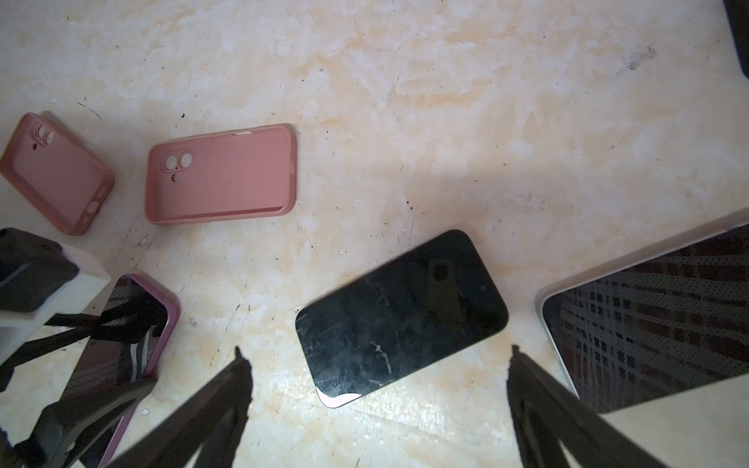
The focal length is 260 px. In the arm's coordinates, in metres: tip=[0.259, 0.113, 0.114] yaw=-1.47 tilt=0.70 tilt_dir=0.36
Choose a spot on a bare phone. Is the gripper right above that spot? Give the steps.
Bare phone: at (401, 316)
Going straight down, the gripper lands at: (405, 333)
Offset right in the picture ≈ -0.003 m
Offset up in the picture ≈ 0.010 m
Picture right, in the arm's axes = (cos(yaw), sin(yaw)) = (cos(-1.47), sin(-1.47)) = (0.101, -0.995)
Picture up, in the arm's axes = (-sin(yaw), cos(yaw)) = (0.995, 0.101)
Move = offset right × picture right + offset up × picture up = -0.003 × (0.101, -0.995) + 0.010 × (0.995, 0.101) = (0.010, 0.004) m
Goal = tip + move = (0.259, 0.113) + (0.010, 0.004) = (0.269, 0.117) m
Distance to move = √(0.010² + 0.004²) = 0.011 m
Lined up (within 0.02 m)? 0.011 < 0.02, so yes
